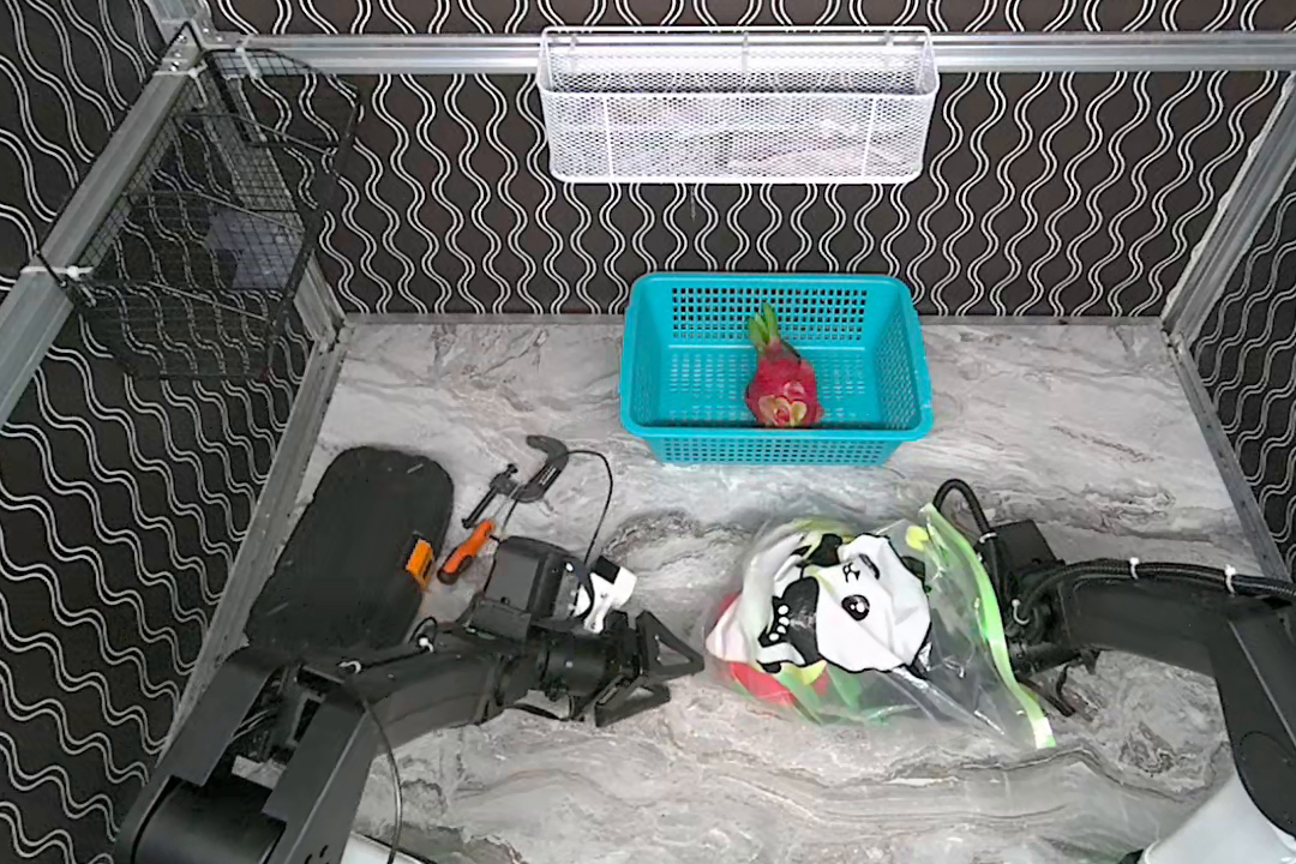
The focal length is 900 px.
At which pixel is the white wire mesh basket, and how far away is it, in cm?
(731, 109), 105.3 cm
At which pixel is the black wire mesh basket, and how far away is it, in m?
(217, 191), 1.025 m
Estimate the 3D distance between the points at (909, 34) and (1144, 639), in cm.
67.2
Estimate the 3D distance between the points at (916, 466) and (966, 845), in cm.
42.0
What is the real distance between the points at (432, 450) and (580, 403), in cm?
19.1
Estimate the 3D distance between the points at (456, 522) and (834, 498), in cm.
44.0
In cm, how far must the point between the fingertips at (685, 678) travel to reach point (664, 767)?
8.6
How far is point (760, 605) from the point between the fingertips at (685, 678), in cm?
10.6
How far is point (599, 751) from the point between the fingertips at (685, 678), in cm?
11.2
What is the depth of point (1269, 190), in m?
1.072
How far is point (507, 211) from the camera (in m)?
1.150
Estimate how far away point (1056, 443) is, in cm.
110.6
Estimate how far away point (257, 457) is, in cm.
110.3
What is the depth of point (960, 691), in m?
0.777
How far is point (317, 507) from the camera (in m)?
0.980
